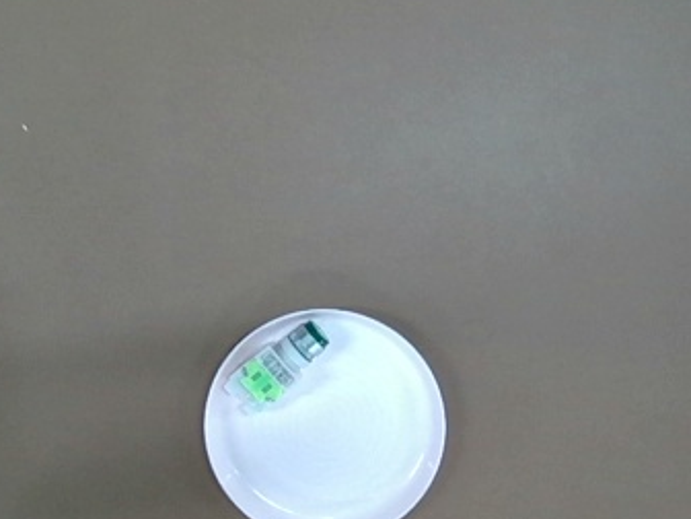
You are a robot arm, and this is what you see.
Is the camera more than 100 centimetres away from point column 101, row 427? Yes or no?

no

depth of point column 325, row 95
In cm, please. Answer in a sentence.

The depth of point column 325, row 95 is 60.7 centimetres.

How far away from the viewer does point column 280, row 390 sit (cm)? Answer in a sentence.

From the lens, point column 280, row 390 is about 58.9 centimetres away.

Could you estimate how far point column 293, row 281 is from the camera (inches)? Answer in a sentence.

Point column 293, row 281 sits 24.2 inches from the camera.

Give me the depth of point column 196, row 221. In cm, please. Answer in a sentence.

From where the picture was taken, point column 196, row 221 is about 61.4 centimetres away.

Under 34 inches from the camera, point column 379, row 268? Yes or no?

yes

